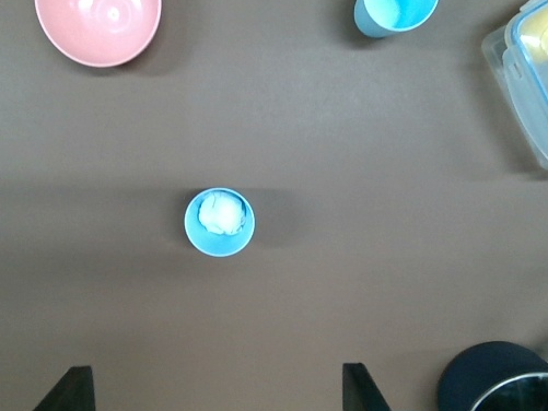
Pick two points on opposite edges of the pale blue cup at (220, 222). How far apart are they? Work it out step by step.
Actual span ≈ 8.5 cm
Endpoints: (185, 222), (254, 222)
Span in pixels = 254 - 185 = 69 px
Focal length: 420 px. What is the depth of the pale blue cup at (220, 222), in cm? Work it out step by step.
Distance = focal length × actual span / span in pixels = 420 × 8.5 / 69 = 51.7 cm
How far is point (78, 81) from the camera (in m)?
0.511
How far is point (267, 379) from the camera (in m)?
0.588
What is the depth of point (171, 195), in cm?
53.8
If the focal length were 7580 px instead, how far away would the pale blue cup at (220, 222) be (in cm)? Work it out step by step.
Distance = focal length × actual span / span in pixels = 7580 × 8.5 / 69 = 933.8 cm
